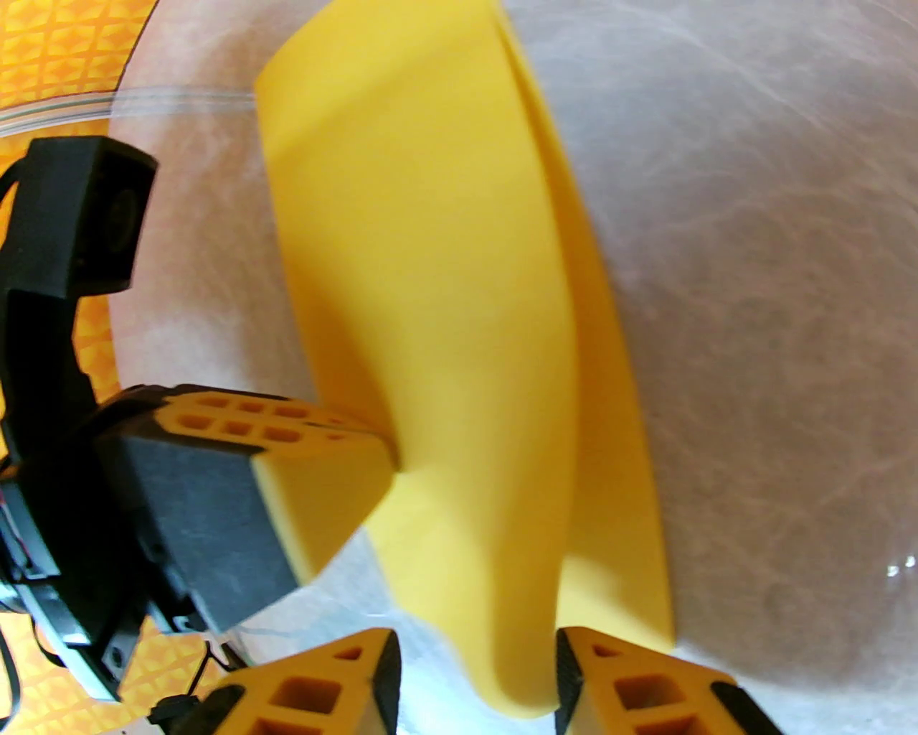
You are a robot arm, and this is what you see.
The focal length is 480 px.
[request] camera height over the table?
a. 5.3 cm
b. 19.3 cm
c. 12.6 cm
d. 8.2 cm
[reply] d
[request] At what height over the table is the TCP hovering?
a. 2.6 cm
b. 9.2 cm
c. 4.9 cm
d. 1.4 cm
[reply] a
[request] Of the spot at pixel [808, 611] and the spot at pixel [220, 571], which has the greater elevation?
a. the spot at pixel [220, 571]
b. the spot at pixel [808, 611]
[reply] a
